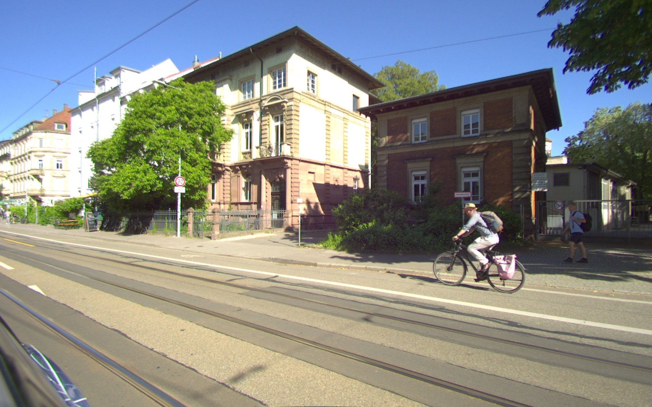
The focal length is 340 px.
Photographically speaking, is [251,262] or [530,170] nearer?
[251,262]

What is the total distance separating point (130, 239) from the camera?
70.2 ft

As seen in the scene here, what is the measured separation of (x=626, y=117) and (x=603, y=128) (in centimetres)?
309

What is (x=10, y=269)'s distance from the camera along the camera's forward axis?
30.7 feet

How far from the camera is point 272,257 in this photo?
12.6 m

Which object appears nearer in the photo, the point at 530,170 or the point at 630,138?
the point at 530,170

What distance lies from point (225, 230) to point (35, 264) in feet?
37.9

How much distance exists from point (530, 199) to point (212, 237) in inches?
675

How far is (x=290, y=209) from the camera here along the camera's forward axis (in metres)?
22.6

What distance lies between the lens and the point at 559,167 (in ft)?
87.9

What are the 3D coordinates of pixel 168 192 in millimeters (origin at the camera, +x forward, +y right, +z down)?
(21883, -9834, -648)

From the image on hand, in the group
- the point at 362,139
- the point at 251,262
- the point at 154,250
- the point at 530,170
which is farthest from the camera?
the point at 362,139

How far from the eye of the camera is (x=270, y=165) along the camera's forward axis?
929 inches

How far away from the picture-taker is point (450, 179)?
56.5 feet

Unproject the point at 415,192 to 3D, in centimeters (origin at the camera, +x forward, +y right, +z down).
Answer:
(1859, 517, -50)

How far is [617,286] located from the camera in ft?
24.9

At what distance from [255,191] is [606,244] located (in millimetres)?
20108

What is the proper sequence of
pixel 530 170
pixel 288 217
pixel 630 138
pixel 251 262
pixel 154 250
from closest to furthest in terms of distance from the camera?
pixel 251 262 → pixel 530 170 → pixel 154 250 → pixel 288 217 → pixel 630 138

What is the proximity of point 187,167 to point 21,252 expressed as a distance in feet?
29.2

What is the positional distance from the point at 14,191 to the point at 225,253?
7983 centimetres

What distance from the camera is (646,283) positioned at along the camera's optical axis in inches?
304

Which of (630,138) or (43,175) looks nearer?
(630,138)

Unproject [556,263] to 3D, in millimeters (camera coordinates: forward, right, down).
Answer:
(10520, 7299, 1847)
